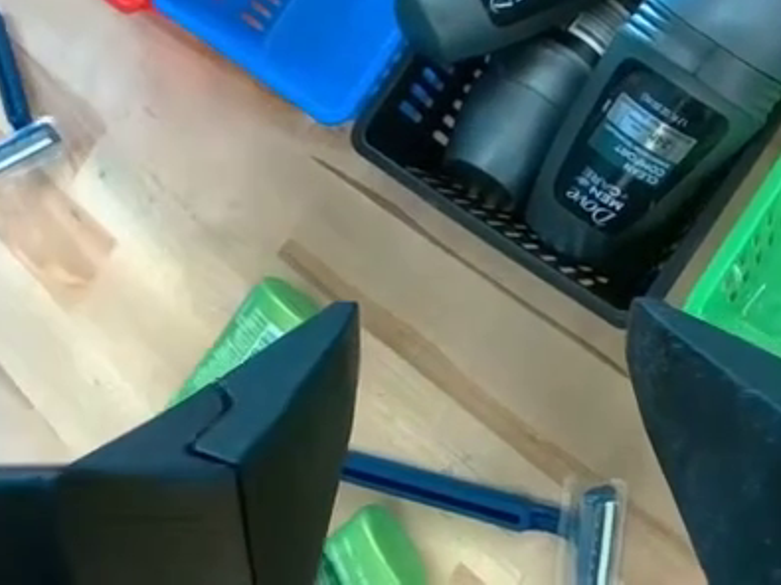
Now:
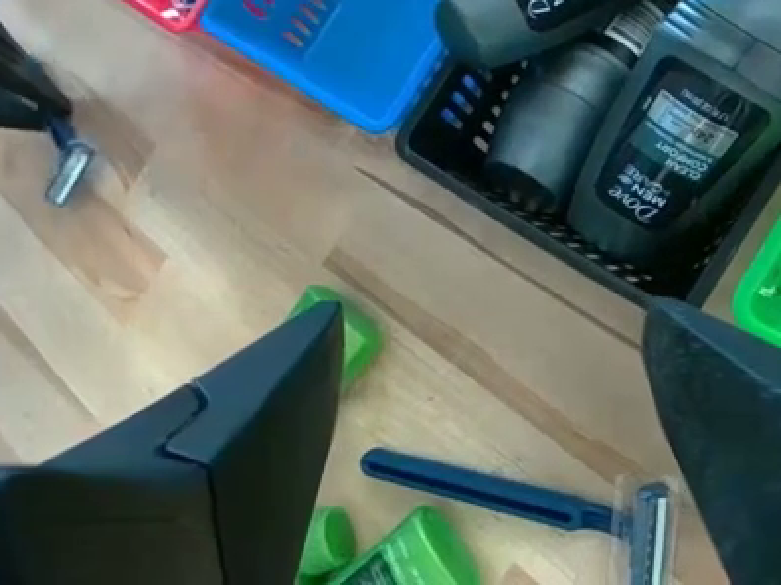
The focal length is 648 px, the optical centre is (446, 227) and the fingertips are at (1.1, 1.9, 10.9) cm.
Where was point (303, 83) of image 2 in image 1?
[259, 69]
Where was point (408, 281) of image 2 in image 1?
[363, 276]
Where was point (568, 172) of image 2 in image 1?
[526, 172]
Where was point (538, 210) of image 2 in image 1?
[497, 208]
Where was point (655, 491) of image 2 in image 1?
[602, 494]
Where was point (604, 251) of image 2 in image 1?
[560, 253]
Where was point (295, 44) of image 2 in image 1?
[254, 27]
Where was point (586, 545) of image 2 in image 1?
[533, 546]
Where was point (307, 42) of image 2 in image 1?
[267, 25]
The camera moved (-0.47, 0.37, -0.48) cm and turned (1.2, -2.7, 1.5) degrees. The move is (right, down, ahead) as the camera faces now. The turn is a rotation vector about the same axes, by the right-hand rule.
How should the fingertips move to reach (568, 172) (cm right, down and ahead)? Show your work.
Match in image 1: (526, 172)
Lens distortion: small
With the camera's turn undone = (526, 172) rotated by (-1.2, 2.7, -1.5) degrees = (556, 183)
Shift in x = 556 − 568 = -12 px
Pixels from centre = 556 − 446 = 110 px
Depth = (focal length × move right − pixels from centre × move ahead) ÷ shift = (648 × (-0.47) − 110 × (-0.48)) ÷ (-12) = (-304.56 − (-52.8)) ÷ (-12) = -251.76 ÷ (-12) = 21.0 cm
Right of the camera = (x − centre x) × depth ÷ focal length = (568 − 446) × 21.0 ÷ 648 = 4.0 cm
Down from the camera = (y − centre y) × depth ÷ focal length = (172 − 227) × 21.0 ÷ 648 = -1.8 cm
Offset = (right, down, depth) − fingertips = (4.0, -1.8, 21.0) − (1.1, 1.9, 10.9) = (2.9, -3.7, 10.1) cm
Between the fingers? no
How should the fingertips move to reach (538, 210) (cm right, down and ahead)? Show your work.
Match in image 1: (497, 208)
Lens distortion: small, but there's too little parallax to triangulate reliably
Depth ≈ 22.1 cm
Right of the camera = (x − centre x) × depth ÷ focal length = (538 − 446) × 22.1 ÷ 648 = 3.1 cm
Down from the camera = (y − centre y) × depth ÷ focal length = (210 − 227) × 22.1 ÷ 648 = -0.6 cm
Offset = (right, down, depth) − fingertips = (3.1, -0.6, 22.1) − (1.1, 1.9, 10.9) = (2.0, -2.5, 11.2) cm
Between the fingers? no
